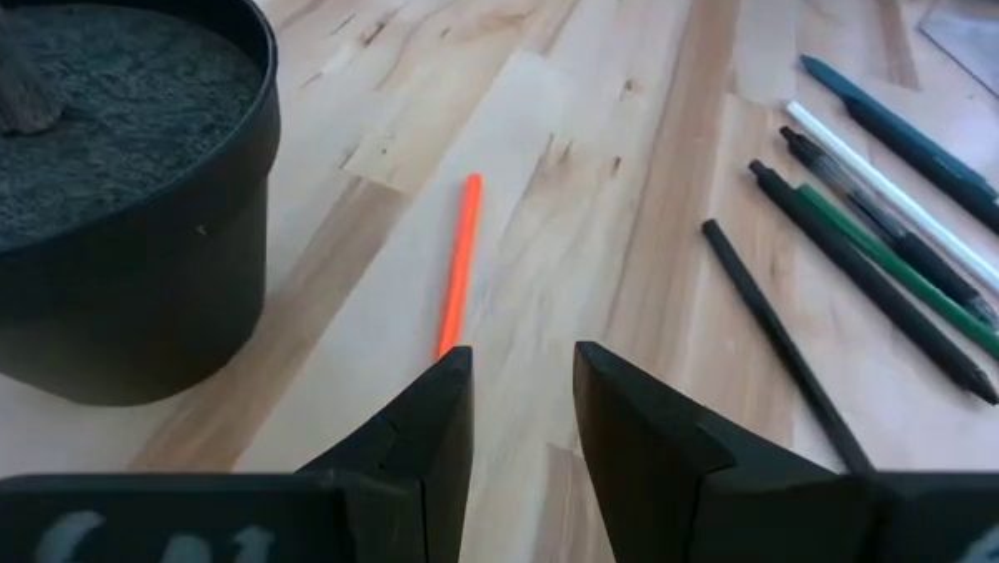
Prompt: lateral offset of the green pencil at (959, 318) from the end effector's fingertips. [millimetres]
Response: Something like 210 mm to the right.

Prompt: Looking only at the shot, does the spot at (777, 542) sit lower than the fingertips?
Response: Yep.

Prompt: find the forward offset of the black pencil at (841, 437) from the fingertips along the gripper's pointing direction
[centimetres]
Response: 7.0 cm along the approach axis.

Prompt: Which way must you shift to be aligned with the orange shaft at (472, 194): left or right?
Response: Confirmed: left.

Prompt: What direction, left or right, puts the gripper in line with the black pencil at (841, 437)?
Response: The answer is right.

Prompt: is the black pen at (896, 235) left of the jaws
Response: Nope

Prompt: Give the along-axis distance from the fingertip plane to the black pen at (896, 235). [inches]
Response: Estimated 6.4 in.

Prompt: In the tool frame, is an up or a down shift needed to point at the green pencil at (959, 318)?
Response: To aim directly at the green pencil at (959, 318), the end effector must shift, in its own frame, down.

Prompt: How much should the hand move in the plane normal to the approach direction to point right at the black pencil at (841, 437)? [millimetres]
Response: Go 127 mm to the right and 69 mm down.

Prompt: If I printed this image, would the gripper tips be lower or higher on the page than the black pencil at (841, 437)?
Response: The gripper tips are higher in the image.

